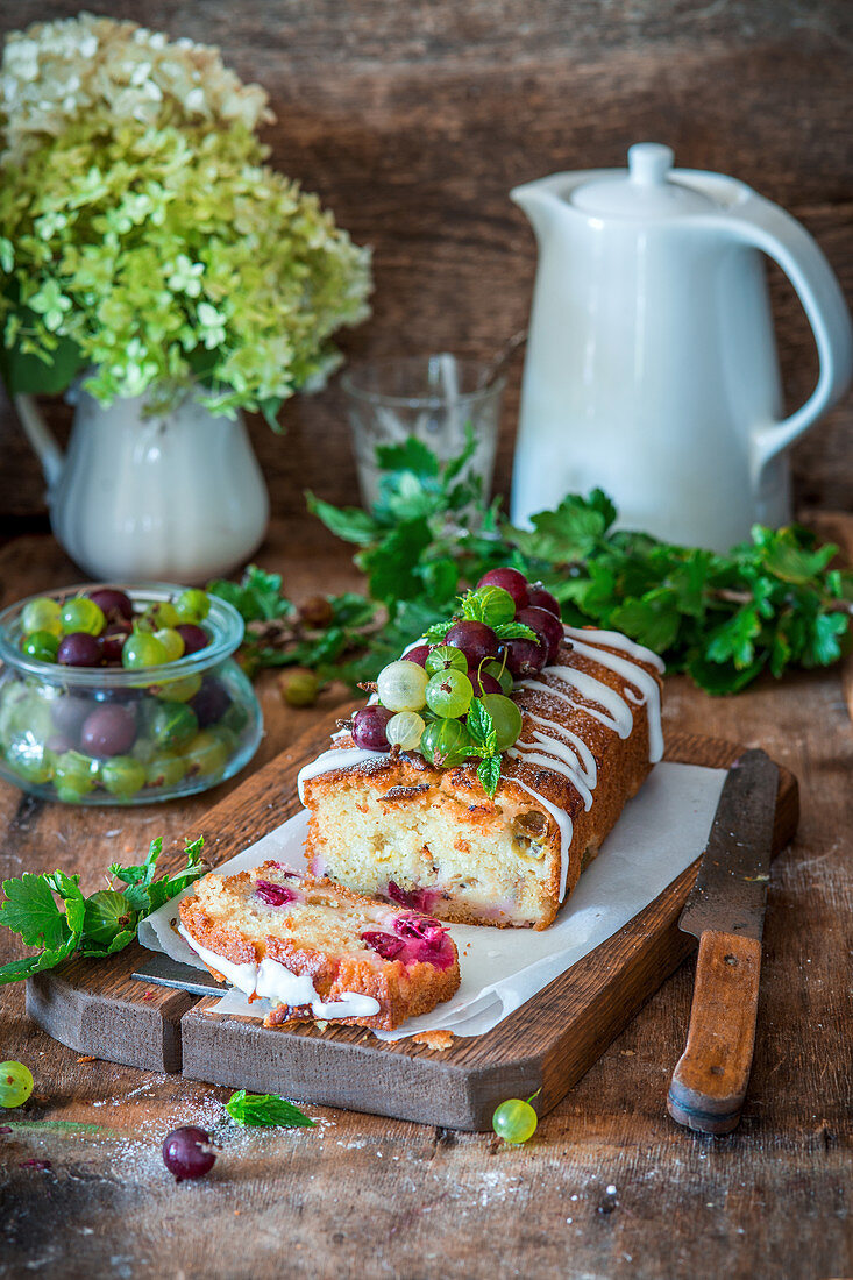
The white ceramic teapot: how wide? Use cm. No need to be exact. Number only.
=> 21
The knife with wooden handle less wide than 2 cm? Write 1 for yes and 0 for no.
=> 0
